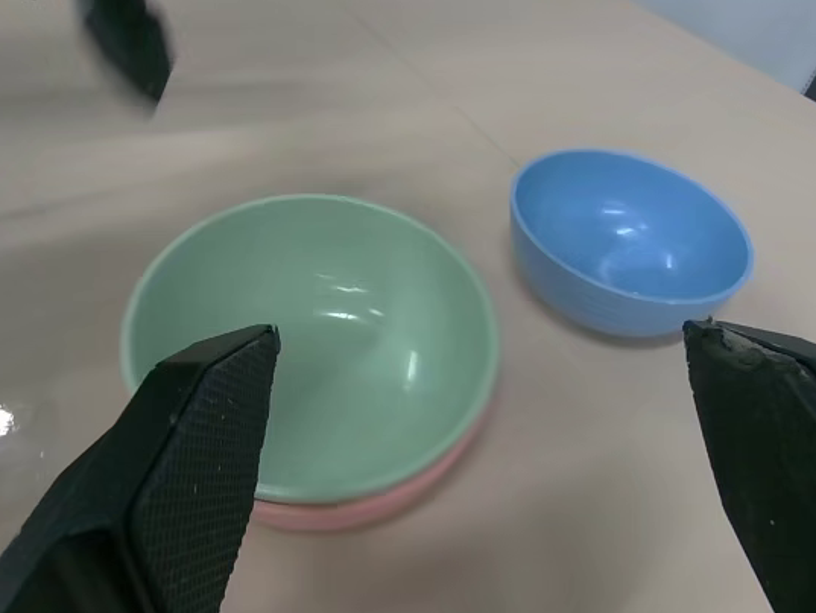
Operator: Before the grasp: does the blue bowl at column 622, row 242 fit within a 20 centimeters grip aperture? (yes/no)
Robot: yes
